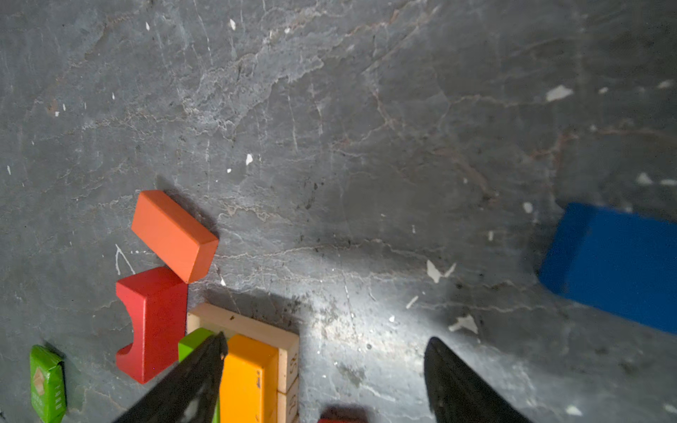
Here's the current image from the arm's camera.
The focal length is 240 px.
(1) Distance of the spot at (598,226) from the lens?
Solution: That's 7.3 cm.
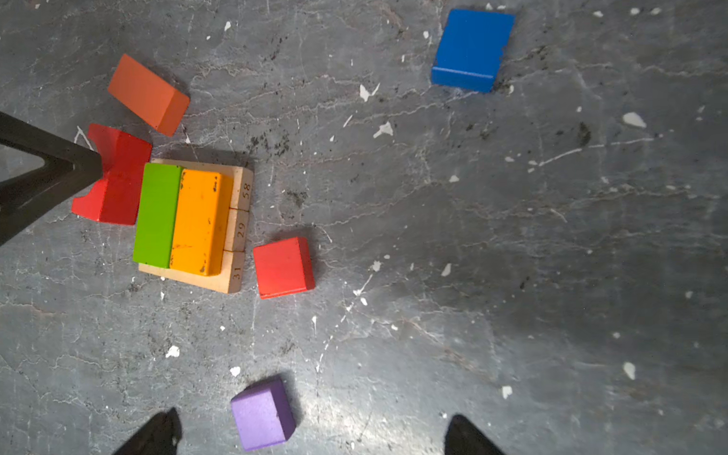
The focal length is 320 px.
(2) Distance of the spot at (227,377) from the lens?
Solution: That's 19.7 cm.
